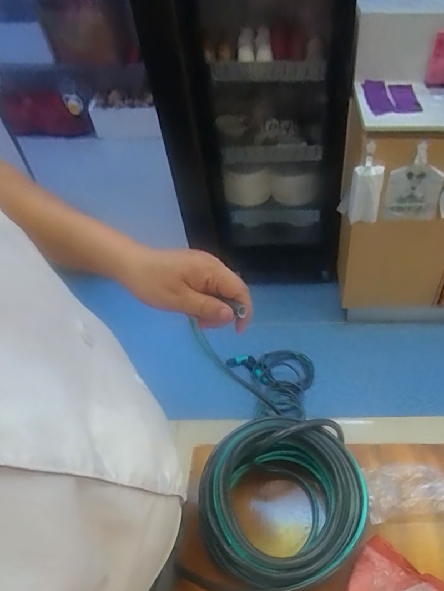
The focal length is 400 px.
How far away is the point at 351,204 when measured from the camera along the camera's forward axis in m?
1.605

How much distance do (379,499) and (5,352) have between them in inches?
24.87

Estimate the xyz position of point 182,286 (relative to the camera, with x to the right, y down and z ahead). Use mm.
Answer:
(-34, -2, 443)

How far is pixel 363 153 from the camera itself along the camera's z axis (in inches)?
58.65

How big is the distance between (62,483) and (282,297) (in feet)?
6.158

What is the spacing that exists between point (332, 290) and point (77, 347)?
6.133ft

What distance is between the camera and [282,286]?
209.1 cm

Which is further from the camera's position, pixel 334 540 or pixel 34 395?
pixel 334 540

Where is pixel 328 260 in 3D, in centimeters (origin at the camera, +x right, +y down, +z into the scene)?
(56.3, -15.4, 210.3)

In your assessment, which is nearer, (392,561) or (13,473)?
(13,473)

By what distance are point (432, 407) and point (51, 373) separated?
1.793 m

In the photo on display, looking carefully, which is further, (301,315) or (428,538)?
(301,315)

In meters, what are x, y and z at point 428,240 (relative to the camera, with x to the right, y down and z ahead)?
(0.867, -0.217, 1.650)

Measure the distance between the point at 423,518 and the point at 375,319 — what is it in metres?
1.481

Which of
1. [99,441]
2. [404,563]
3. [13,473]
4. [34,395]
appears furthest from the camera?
[404,563]

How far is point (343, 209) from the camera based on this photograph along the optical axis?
164.9cm

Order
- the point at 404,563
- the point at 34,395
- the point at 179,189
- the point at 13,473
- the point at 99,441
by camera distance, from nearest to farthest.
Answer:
the point at 13,473
the point at 34,395
the point at 99,441
the point at 404,563
the point at 179,189

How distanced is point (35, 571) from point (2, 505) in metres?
0.045

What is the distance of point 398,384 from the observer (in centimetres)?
175.0

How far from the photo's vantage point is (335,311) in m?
2.002

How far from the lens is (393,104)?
1.624 metres

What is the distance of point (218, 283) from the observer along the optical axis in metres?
0.438

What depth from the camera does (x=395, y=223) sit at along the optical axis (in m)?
1.648
